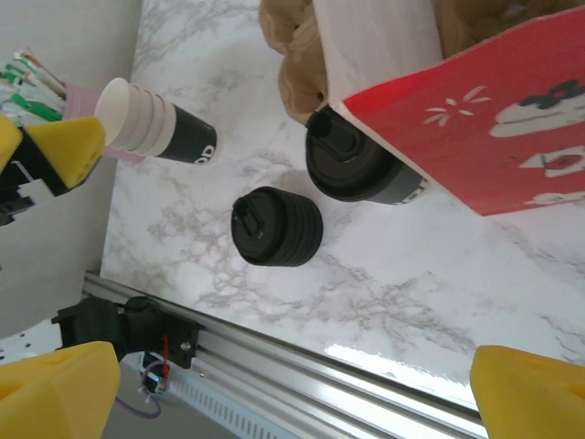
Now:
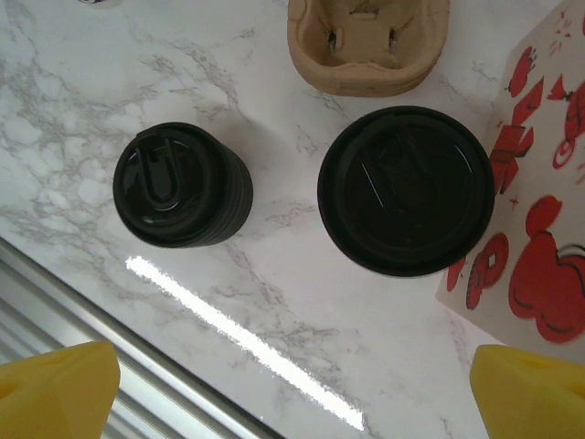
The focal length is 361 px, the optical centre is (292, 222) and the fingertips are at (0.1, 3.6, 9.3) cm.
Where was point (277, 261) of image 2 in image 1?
[352, 249]
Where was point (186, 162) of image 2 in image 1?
[260, 207]
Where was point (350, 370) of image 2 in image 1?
[439, 306]
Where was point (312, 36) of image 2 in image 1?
[301, 102]
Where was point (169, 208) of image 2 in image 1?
[259, 237]
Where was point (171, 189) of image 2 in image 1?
[257, 226]
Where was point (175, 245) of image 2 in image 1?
[272, 258]
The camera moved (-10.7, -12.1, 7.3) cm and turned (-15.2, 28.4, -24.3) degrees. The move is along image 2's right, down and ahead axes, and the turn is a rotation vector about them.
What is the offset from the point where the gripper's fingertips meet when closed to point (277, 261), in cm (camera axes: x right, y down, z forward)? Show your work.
Same point in image 1: (352, 249)
Lens distortion: small
With the camera's turn undone = (352, 249) rotated by (15.2, -28.4, 24.3) degrees = (176, 136)
Shift in y = 136 - 261 = -125 px
Pixels from centre = 136 - 222 = -86 px
Depth = (focal length * move down - pixels from centre * move ahead) / shift = (361 * (-12.1) - (-86) * 7.3) / (-125) = (-4368.1 - (-627.8)) / (-125) = -3740.3 / (-125) = 29.9 cm
Right of the camera = (x - centre x) * depth / focal length = (277 - 292) * 29.9 / 361 = -1.2 cm
Down from the camera = (y - centre y) * depth / focal length = (261 - 222) * 29.9 / 361 = 3.2 cm
From the fingertips = (right, down, depth) - fingertips = (-1.2, 3.2, 29.9) - (0.1, 3.6, 9.3) = (-1.3, -0.4, 20.6) cm
Between the fingers? no
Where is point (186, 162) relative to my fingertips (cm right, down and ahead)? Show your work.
Same point in image 1: (260, 207)
Lens distortion: small
With the camera's turn undone = (260, 207) rotated by (15.2, -28.4, 24.3) degrees = (87, 36)
Shift in y = 36 - 162 = -126 px
Pixels from centre = 36 - 222 = -186 px
Depth = (focal length * move down - pixels from centre * move ahead) / shift = (361 * (-12.1) - (-186) * 7.3) / (-126) = (-4368.1 - (-1357.8)) / (-126) = -3010.3 / (-126) = 23.9 cm
Right of the camera = (x - centre x) * depth / focal length = (186 - 292) * 23.9 / 361 = -7.0 cm
Down from the camera = (y - centre y) * depth / focal length = (162 - 222) * 23.9 / 361 = -4.0 cm
From the fingertips = (right, down, depth) - fingertips = (-7.0, -4.0, 23.9) - (0.1, 3.6, 9.3) = (-7.1, -7.6, 14.6) cm
Between the fingers? no
